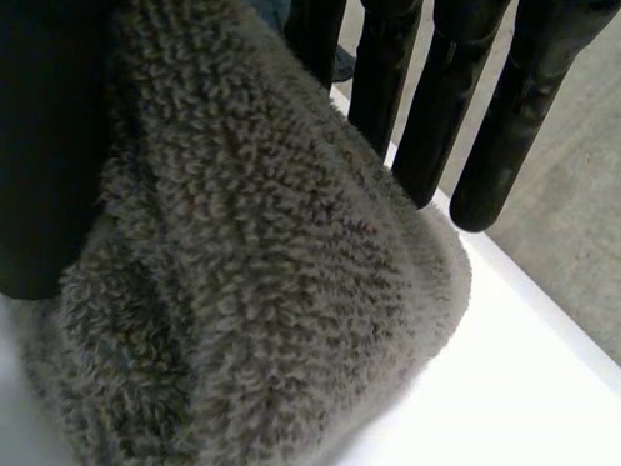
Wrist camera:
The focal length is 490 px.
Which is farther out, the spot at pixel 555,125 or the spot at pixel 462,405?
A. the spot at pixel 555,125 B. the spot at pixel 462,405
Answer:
A
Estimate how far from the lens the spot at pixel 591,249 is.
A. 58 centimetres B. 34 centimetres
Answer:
A
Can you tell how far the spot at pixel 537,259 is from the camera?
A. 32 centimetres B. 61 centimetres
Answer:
B
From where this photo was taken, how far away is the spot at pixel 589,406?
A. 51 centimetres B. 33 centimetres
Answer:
B
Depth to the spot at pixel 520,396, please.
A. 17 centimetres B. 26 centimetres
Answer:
B
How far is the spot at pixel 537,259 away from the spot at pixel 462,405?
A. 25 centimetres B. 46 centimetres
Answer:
B
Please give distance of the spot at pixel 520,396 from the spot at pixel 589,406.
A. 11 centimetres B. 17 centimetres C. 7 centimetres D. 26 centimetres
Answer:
A
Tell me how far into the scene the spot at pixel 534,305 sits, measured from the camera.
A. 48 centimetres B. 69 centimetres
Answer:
A
